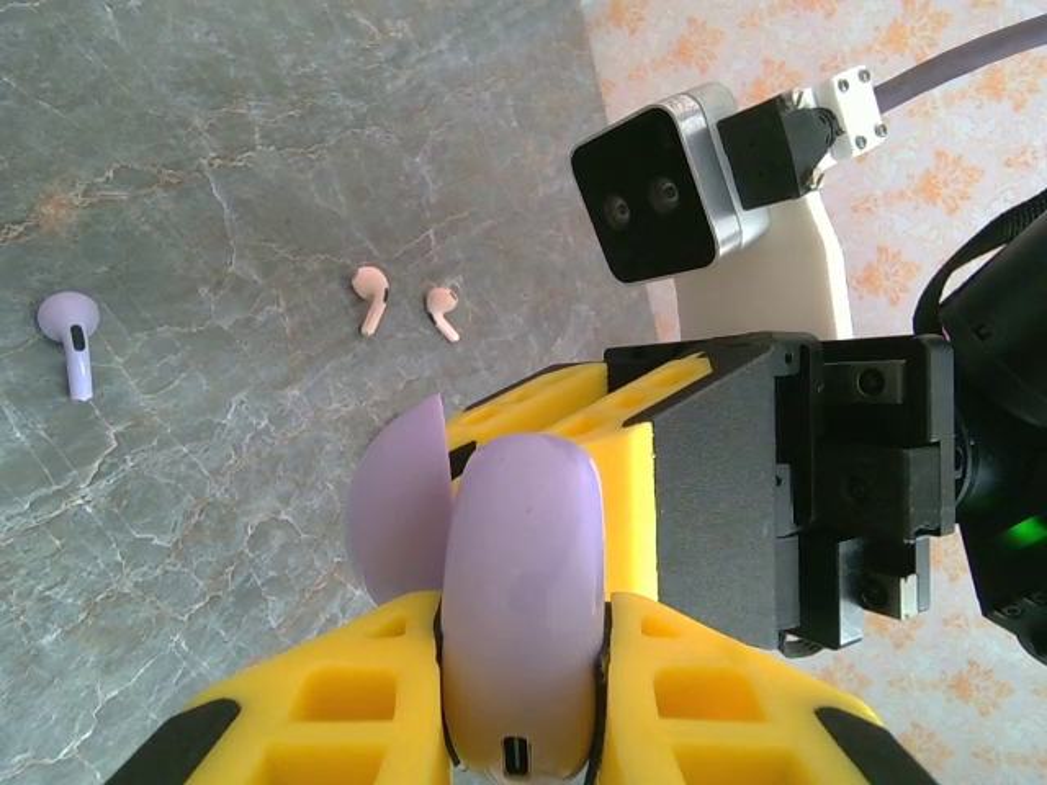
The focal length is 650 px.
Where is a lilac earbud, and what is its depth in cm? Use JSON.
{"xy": [67, 318], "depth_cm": 18.8}
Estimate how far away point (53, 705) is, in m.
0.179
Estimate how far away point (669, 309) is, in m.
0.734
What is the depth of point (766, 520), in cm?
12.5
